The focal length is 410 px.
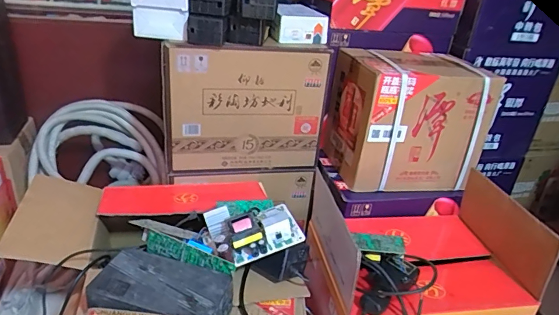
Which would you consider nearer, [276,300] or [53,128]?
[276,300]

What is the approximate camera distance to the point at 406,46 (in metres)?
1.078

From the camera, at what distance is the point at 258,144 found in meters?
1.029

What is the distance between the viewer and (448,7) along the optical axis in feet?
3.428

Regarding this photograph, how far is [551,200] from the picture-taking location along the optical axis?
4.729 feet

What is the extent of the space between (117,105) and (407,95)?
895 millimetres

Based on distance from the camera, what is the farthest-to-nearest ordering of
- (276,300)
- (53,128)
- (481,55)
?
1. (53,128)
2. (481,55)
3. (276,300)

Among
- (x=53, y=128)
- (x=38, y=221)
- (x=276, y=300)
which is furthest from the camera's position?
(x=53, y=128)

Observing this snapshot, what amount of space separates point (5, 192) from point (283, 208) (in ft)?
2.577

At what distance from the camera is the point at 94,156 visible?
51.26 inches

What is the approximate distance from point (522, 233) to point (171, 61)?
780mm

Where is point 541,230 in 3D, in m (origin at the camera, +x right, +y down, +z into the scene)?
(0.472, 0.131, 0.743)

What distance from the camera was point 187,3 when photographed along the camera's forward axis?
0.844 metres

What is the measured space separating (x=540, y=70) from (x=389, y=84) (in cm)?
56.5

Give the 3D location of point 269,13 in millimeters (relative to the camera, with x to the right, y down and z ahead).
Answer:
(-20, -301, 865)

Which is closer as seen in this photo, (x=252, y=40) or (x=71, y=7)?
(x=252, y=40)

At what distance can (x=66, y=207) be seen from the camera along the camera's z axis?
0.854m

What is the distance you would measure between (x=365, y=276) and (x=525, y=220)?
1.043 ft

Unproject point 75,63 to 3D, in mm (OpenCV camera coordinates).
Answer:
(-645, -297, 1304)

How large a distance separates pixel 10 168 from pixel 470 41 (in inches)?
48.99

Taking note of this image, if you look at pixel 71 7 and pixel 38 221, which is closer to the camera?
pixel 38 221

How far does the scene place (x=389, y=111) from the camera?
88.2 centimetres

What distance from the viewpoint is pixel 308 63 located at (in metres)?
0.956
